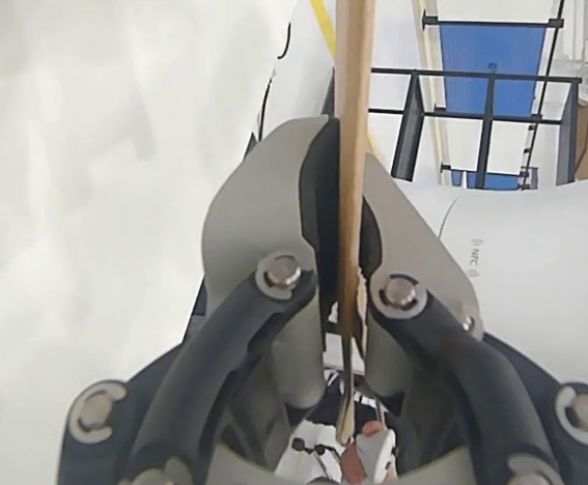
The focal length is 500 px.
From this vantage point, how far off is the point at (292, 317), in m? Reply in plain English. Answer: The z-distance from the camera to the point at (292, 317) is 0.088 m.
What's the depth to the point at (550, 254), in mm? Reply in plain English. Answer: From the viewpoint of this photo, the point at (550, 254) is 423 mm away.
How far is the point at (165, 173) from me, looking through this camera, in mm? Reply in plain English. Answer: The point at (165, 173) is at a depth of 338 mm.
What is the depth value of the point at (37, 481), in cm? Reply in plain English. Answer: Seen from the camera, the point at (37, 481) lies at a depth of 27.8 cm.
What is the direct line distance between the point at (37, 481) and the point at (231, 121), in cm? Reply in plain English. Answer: Between the point at (37, 481) and the point at (231, 121), the distance is 26.8 cm.
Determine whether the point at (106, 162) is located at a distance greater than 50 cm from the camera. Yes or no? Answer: no
